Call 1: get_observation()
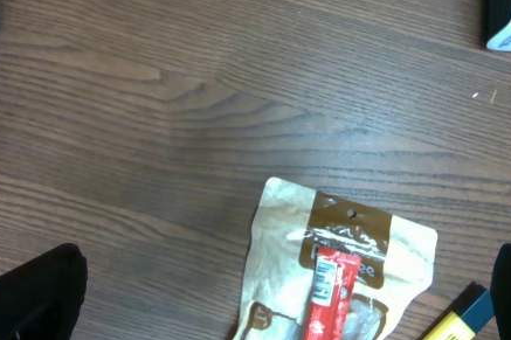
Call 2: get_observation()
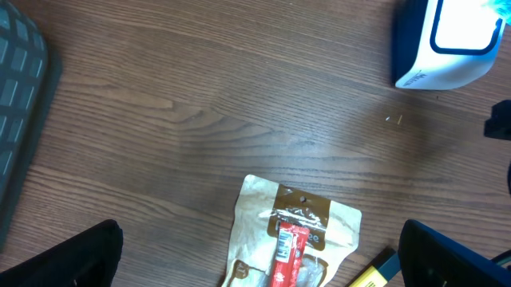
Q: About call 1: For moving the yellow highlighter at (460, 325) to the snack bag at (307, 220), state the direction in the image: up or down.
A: up
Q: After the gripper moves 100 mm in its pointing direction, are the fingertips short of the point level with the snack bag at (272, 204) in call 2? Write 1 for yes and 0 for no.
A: 1
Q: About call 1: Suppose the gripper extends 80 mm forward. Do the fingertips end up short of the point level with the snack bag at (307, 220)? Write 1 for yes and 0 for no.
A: 1
